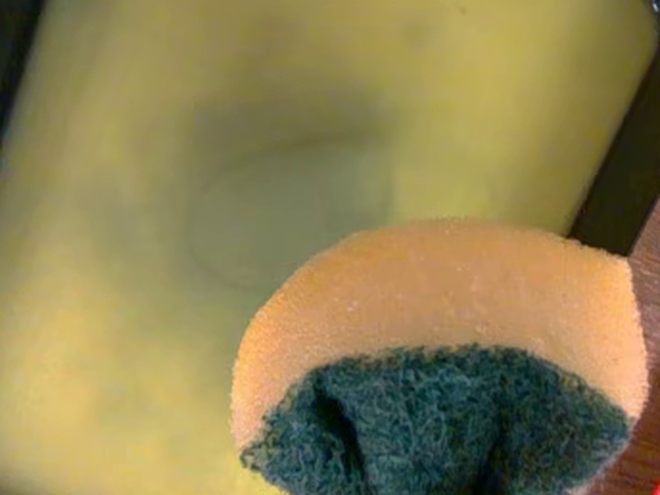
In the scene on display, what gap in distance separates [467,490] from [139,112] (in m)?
0.168

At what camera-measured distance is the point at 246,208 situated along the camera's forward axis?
20.7 centimetres

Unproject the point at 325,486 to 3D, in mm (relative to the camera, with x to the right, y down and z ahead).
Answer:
(0, 29, 77)

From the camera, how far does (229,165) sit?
205mm

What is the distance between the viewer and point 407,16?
0.625ft

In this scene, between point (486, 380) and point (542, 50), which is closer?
point (486, 380)

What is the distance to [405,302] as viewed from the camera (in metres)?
0.070

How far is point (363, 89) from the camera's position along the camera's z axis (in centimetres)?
19.6

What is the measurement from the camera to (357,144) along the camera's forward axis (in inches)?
7.83

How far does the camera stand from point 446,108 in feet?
0.635

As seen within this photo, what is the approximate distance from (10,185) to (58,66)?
0.131 ft

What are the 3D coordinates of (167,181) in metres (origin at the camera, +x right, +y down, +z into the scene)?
(-0.049, -0.020, 0.208)

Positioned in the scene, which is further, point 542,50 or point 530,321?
point 542,50

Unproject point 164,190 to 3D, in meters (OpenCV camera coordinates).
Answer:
(-0.051, -0.018, 0.209)

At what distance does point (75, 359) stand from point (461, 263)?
182mm

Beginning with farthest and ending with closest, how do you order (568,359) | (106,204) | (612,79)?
(106,204) → (612,79) → (568,359)

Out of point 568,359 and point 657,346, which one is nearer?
point 568,359

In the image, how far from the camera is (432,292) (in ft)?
0.230

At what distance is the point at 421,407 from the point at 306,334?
1.6cm

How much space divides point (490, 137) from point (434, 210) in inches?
1.15

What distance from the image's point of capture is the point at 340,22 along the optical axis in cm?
19.4

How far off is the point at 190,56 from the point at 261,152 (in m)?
0.035

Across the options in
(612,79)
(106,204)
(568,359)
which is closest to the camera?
(568,359)
